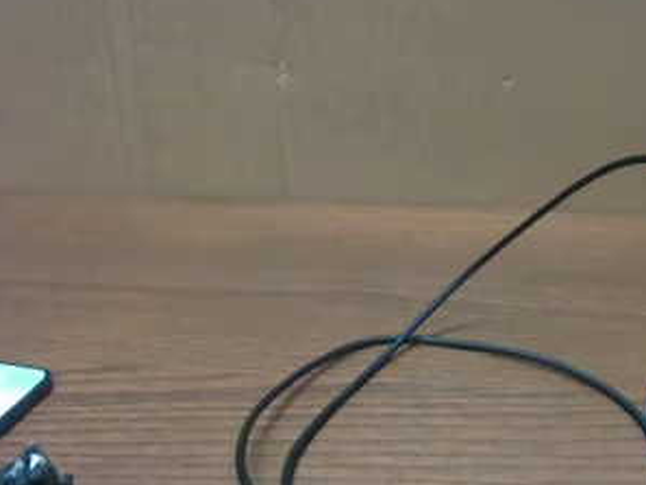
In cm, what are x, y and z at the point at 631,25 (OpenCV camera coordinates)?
(24.5, -17.3, 53.0)

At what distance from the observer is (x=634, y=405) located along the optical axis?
0.369 metres

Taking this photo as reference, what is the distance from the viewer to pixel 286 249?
0.572 m

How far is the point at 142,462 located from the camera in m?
0.372

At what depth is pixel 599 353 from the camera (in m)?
0.417

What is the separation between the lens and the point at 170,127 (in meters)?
0.660

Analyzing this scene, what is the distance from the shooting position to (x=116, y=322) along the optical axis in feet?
1.614

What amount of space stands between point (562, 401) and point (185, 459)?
203 millimetres

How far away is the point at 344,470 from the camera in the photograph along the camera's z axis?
1.151 ft

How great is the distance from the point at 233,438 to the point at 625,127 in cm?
40.3

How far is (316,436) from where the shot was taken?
375 mm

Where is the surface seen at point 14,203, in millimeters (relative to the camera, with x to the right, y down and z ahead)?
(-279, -36, 695)

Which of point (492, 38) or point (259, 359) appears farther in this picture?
point (492, 38)

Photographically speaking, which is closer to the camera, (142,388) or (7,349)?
(142,388)

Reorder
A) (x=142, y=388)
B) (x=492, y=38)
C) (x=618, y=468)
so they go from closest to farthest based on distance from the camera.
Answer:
(x=618, y=468) → (x=142, y=388) → (x=492, y=38)

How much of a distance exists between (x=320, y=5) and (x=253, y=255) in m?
0.212

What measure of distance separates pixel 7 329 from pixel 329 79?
0.309 m

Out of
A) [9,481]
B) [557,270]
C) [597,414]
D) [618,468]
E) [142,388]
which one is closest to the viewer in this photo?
[9,481]

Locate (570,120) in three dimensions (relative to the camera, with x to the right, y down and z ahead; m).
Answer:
(0.210, -0.103, 0.572)

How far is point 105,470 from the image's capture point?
36.8cm

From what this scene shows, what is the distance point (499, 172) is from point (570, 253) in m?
0.107

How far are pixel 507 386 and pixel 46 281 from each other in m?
0.345

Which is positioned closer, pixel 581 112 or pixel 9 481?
pixel 9 481
